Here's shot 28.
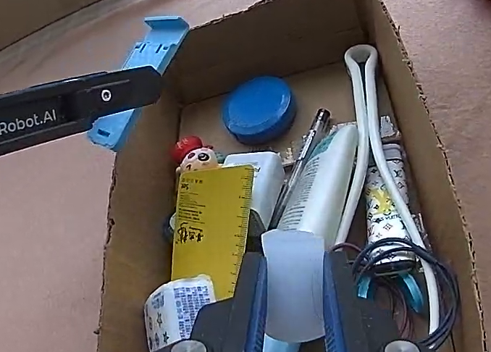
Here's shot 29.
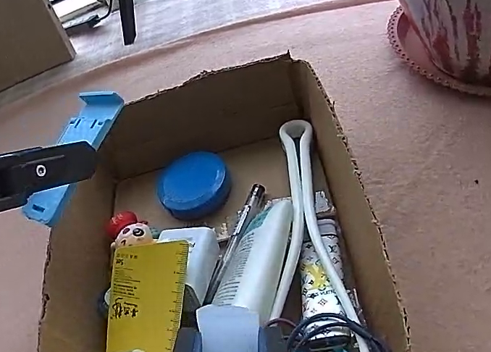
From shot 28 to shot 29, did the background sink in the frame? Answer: Yes.
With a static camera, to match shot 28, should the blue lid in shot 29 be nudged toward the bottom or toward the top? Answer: Toward the top.
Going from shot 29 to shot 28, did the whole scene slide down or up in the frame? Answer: Up.
